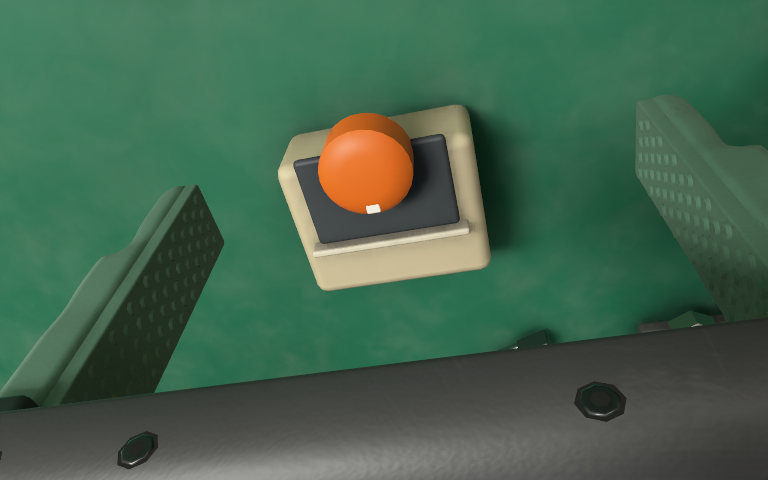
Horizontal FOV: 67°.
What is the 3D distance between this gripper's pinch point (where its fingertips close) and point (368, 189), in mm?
167

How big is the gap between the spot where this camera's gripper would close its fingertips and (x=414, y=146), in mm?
181

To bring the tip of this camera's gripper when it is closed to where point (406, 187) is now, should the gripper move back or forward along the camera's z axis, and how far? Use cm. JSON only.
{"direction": "forward", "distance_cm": 16.8}

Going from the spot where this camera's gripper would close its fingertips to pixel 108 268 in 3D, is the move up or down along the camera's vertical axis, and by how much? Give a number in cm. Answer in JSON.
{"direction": "down", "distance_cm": 2.2}

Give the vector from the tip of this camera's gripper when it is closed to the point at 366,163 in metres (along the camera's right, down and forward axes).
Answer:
(-0.016, -0.024, 0.157)

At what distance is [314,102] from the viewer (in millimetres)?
380

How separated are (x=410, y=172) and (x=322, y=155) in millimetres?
48

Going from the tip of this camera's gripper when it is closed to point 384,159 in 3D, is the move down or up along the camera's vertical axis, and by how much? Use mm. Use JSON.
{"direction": "up", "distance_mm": 26}

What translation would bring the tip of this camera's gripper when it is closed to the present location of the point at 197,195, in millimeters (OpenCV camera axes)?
(-56, 4, 2)

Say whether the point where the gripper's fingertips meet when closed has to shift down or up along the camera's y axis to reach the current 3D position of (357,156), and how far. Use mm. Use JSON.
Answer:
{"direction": "up", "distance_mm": 28}

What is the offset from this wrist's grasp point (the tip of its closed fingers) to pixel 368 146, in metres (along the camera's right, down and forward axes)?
(-0.015, -0.033, 0.152)

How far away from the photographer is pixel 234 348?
517mm

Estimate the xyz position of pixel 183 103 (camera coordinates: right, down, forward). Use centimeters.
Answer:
(-13.2, -9.0, 38.6)

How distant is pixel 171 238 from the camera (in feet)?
0.454

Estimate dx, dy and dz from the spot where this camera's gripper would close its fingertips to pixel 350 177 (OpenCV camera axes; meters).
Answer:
(-0.025, -0.018, 0.162)

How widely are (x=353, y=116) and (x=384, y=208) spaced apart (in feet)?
0.175

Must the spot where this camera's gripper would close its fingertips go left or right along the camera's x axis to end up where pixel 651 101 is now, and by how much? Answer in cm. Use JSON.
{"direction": "right", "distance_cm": 5.4}

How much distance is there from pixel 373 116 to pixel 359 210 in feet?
0.171

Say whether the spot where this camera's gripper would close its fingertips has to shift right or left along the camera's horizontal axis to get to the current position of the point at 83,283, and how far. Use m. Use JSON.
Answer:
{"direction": "left", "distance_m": 0.071}

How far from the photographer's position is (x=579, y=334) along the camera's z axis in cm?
48.5
